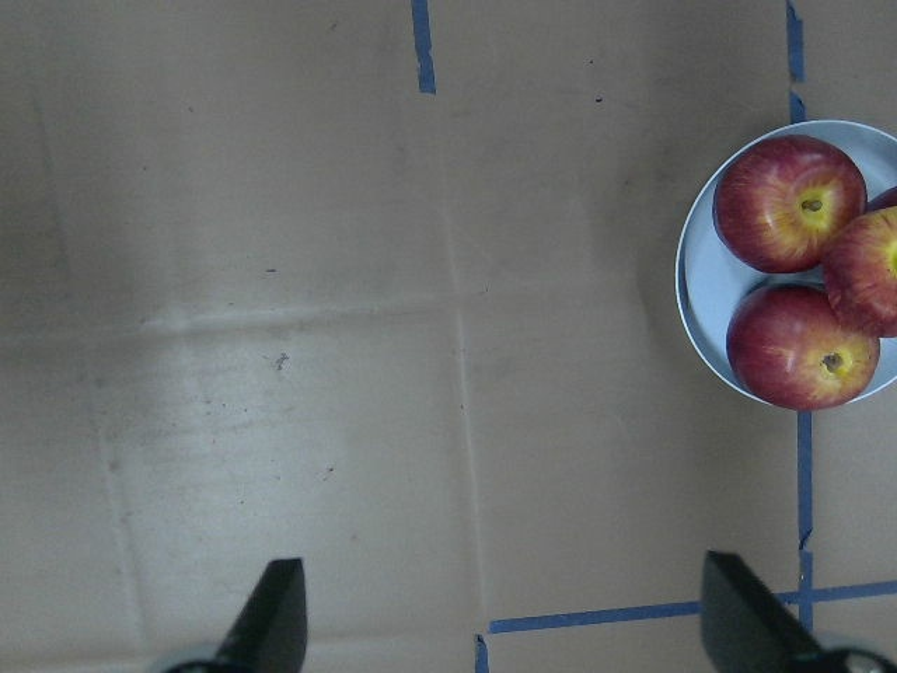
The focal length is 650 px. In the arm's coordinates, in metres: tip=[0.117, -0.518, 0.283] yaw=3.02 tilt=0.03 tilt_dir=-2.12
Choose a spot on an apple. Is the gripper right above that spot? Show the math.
Apple: at (792, 189)
Spot straight below the gripper: (468, 391)
Offset right in the picture ≈ 0.179 m
Offset up in the picture ≈ 0.121 m
Picture right, in the arm's axes = (cos(yaw), sin(yaw)) = (cos(3.02), sin(3.02)) = (-0.993, 0.121)
Picture up, in the arm's axes = (-sin(yaw), cos(yaw)) = (-0.121, -0.993)
Move = offset right · picture right + offset up · picture up = 0.179 · (-0.993, 0.121) + 0.121 · (-0.121, -0.993) = (-0.192, -0.098) m
New position = tip + move = (0.117, -0.518) + (-0.192, -0.098) = (-0.075, -0.616) m
Length of the move = √((-0.192)² + (-0.098)²) = 0.216 m
Lined up (within 0.02 m)? 0.216 ≥ 0.02, so no
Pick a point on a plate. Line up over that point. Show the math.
Plate: at (715, 279)
Spot straight below the gripper: (468, 391)
Offset right in the picture ≈ 0.162 m
Offset up in the picture ≈ 0.072 m
Picture right, in the arm's axes = (cos(yaw), sin(yaw)) = (cos(3.02), sin(3.02)) = (-0.993, 0.121)
Picture up, in the arm's axes = (-sin(yaw), cos(yaw)) = (-0.121, -0.993)
Move = offset right · picture right + offset up · picture up = 0.162 · (-0.993, 0.121) + 0.072 · (-0.121, -0.993) = (-0.170, -0.052) m
New position = tip + move = (0.117, -0.518) + (-0.170, -0.052) = (-0.053, -0.570) m
Length of the move = √((-0.170)² + (-0.052)²) = 0.178 m
Lined up to begin with (within 0.02 m)? 0.178 ≥ 0.02, so no
